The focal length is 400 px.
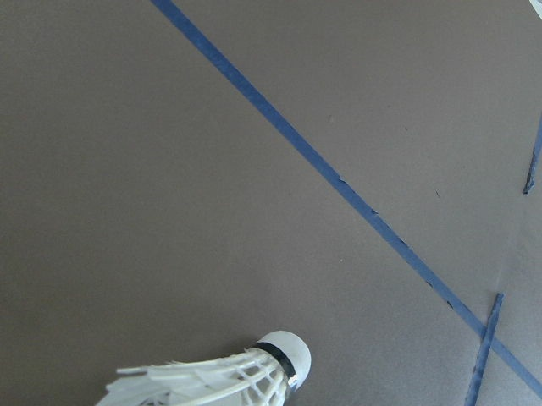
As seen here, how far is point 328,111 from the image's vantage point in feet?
0.859

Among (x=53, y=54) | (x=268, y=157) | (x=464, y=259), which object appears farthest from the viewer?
(x=464, y=259)

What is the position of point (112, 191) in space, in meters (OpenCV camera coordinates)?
(-0.071, -0.009, 0.179)

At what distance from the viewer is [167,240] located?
18.8cm

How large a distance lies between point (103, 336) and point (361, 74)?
0.775 ft

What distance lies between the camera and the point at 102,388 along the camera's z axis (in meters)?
0.161

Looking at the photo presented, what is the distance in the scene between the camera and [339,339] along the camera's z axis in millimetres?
226

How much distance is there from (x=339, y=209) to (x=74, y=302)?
154 mm

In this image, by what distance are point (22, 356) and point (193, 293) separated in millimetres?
71

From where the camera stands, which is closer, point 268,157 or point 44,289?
point 44,289

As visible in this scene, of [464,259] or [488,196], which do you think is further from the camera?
[488,196]

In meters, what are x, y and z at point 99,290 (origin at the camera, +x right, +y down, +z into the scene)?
(-0.072, 0.034, 0.168)

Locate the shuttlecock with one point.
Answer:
(221, 381)

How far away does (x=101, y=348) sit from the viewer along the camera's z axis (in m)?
0.164

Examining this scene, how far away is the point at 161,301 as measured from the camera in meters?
0.181

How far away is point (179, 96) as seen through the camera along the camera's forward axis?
0.207 m

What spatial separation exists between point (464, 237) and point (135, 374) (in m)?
0.254

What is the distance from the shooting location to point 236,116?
22.3 centimetres
